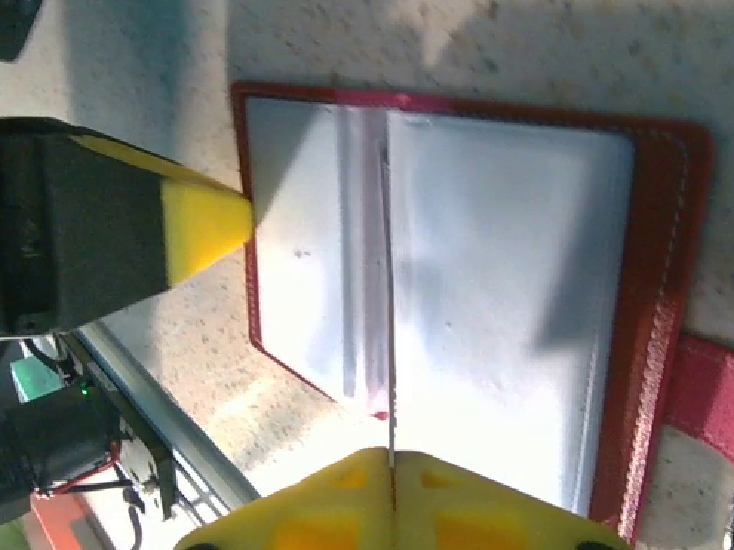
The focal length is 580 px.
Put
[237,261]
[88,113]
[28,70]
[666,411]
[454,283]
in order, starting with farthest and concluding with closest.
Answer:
[28,70]
[88,113]
[237,261]
[454,283]
[666,411]

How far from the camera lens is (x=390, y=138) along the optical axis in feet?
0.486

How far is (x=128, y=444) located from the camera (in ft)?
1.402

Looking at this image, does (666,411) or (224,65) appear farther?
(224,65)

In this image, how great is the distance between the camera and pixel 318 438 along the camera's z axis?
0.773ft

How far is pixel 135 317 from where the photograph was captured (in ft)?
1.200

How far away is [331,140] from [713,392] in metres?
0.114

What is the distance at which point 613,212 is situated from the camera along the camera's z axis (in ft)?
0.368

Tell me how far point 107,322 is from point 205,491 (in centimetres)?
14.0

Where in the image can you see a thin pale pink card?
[387,349]

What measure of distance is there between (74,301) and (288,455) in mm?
120

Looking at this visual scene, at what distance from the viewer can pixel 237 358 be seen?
271mm

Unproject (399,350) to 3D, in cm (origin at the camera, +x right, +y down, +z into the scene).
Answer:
(0.9, 2.2, 16.7)

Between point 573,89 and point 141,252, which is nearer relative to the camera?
point 573,89

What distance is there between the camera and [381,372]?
18.2 cm

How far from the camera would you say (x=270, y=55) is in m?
0.187

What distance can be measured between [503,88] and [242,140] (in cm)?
10.8

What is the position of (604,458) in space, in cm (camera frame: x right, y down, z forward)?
(5.3, 4.1, 12.8)
